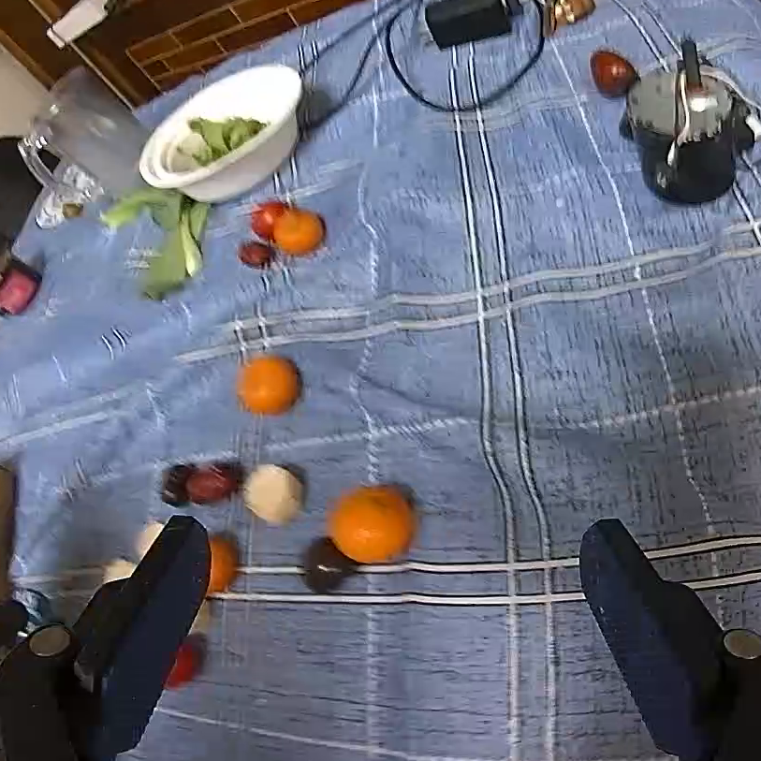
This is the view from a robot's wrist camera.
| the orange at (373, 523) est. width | 0.04 m |
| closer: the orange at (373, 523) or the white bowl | the orange |
